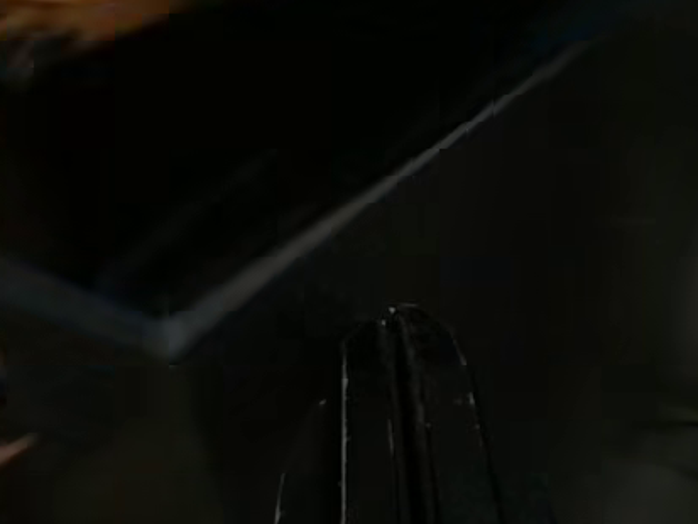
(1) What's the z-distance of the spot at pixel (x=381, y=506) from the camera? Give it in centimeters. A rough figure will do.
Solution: roughly 7 cm
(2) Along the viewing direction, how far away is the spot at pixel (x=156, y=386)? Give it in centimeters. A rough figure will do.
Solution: roughly 10 cm
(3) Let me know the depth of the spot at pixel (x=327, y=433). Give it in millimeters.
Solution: roughly 83 mm
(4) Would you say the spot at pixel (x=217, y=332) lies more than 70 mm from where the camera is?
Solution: yep
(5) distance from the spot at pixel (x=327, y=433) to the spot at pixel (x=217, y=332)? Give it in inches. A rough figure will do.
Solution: roughly 1 in
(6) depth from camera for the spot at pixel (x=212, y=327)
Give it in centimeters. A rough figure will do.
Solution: roughly 10 cm
